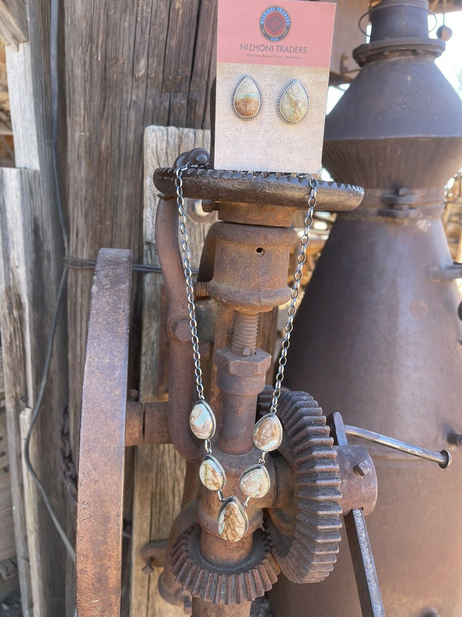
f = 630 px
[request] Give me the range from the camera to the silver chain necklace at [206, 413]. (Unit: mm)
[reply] 387
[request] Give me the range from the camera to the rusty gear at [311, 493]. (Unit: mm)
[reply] 384
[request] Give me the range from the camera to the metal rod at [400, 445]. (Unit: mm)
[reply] 468
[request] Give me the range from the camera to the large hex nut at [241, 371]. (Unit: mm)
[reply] 387
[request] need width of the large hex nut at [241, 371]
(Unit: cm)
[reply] 2.9
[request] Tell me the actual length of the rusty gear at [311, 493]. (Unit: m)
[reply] 0.116
